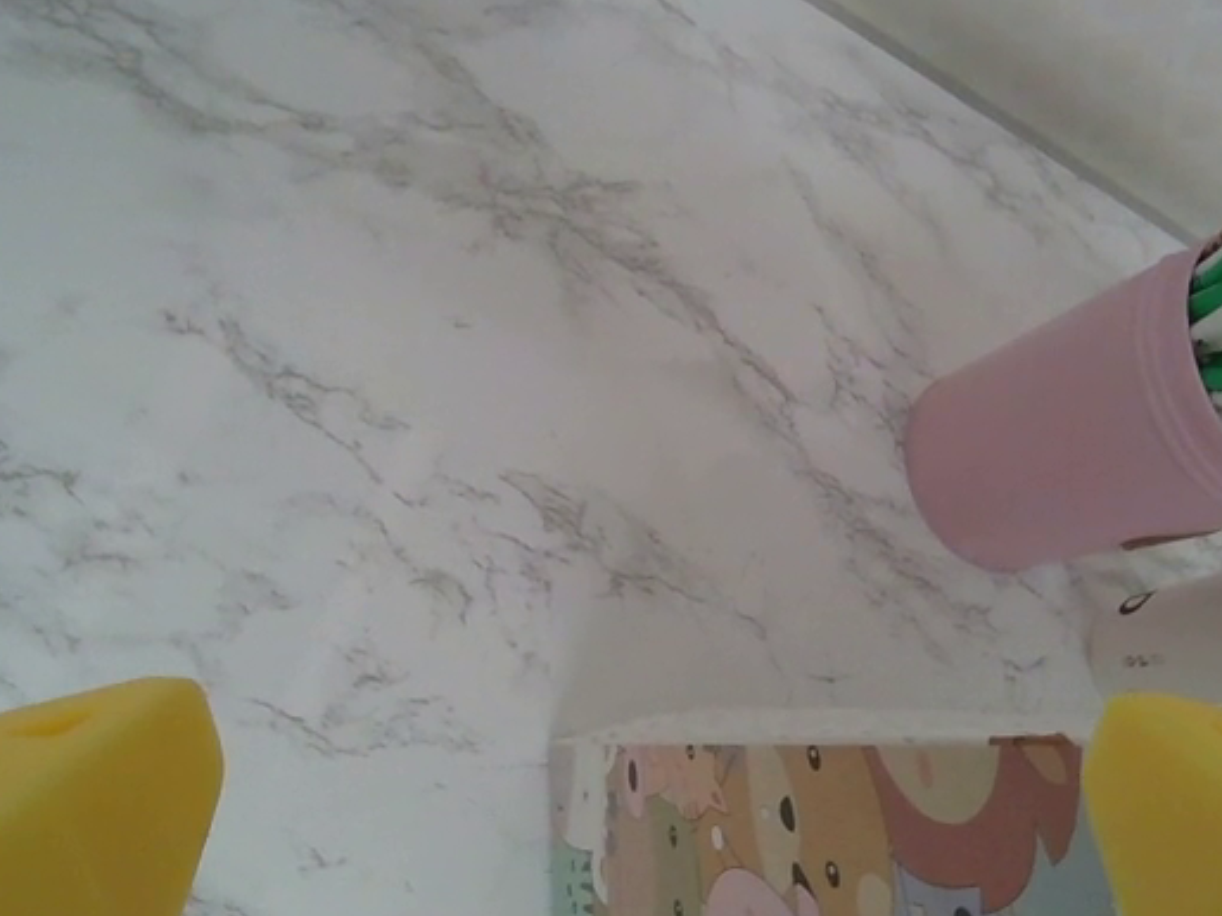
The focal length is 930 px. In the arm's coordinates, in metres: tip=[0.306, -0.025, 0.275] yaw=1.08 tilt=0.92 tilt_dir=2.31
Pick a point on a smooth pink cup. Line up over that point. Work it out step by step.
Smooth pink cup: at (1078, 440)
Going straight down, the gripper lands at: (355, 755)
Offset right in the image ~ 0.252 m
Offset up in the image ~ 0.123 m
Image right, in the arm's axes = (cos(yaw), sin(yaw)) = (cos(1.08), sin(1.08)) = (0.471, 0.882)
Image up, in the arm's axes = (-sin(yaw), cos(yaw)) = (-0.882, 0.471)
Move = offset right * image right + offset up * image up = 0.252 * (0.471, 0.882) + 0.123 * (-0.882, 0.471) = (0.010, 0.280) m
New position = tip + move = (0.306, -0.025) + (0.010, 0.280) = (0.316, 0.255) m
Distance to move = sqrt(0.010**2 + 0.280**2) = 0.280 m
Lined up to begin with (within 0.02 m)? 0.280 >= 0.02, so no
